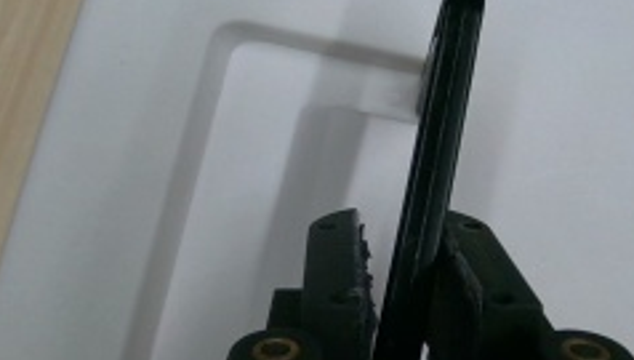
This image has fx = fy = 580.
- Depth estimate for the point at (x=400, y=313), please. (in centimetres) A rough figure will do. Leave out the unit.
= 11
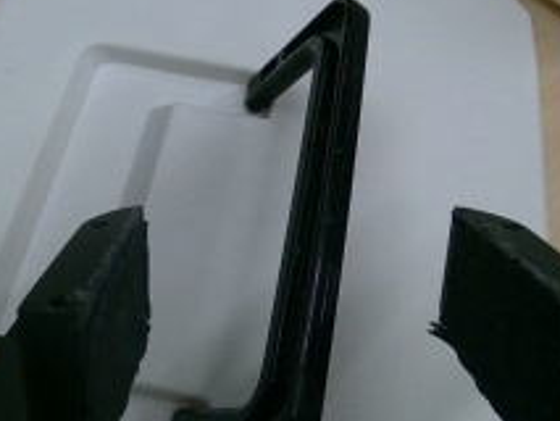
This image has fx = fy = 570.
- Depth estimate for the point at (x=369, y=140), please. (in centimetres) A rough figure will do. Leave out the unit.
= 17
